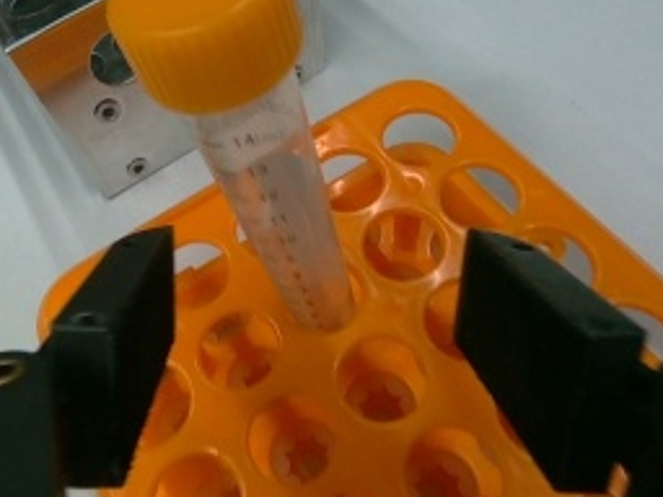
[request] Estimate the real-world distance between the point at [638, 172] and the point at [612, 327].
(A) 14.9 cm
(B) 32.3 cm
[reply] A
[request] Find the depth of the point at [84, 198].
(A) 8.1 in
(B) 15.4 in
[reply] A
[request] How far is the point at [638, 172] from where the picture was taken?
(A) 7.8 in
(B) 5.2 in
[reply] A
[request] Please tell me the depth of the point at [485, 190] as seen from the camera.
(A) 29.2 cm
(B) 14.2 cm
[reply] B
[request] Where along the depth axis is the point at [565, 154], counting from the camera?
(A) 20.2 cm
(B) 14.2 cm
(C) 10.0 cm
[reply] A
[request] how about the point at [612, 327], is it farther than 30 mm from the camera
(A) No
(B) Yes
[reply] B
